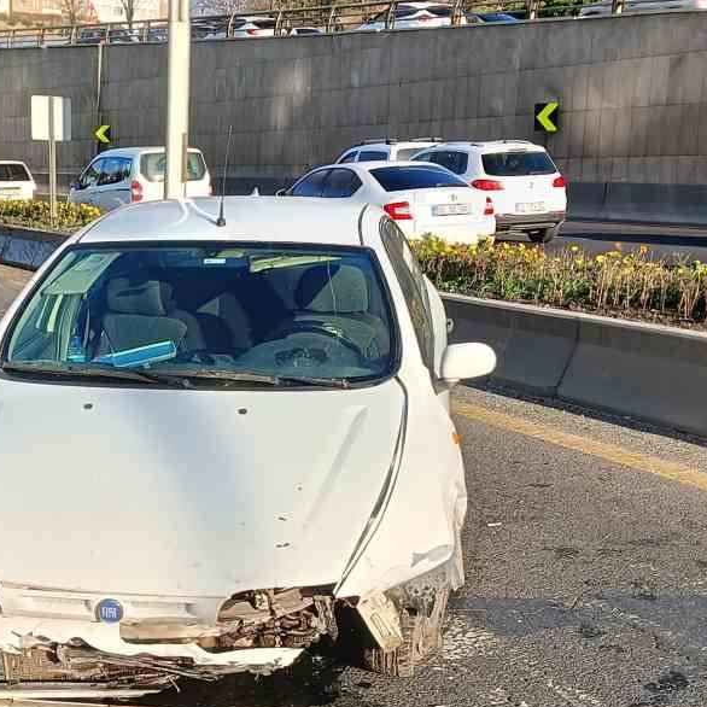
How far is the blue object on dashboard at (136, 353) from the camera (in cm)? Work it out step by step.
Endpoints: (95, 362), (176, 343)
Real size ≈ 31.9 cm
Apparent size = sqrt((176 - 95)^2 + (362 - 343)^2) = 83 px
Focal length ≈ 1430 px
Depth = focal length * real size / apparent size = 1430 * 31.9 / 83 = 549.6 cm
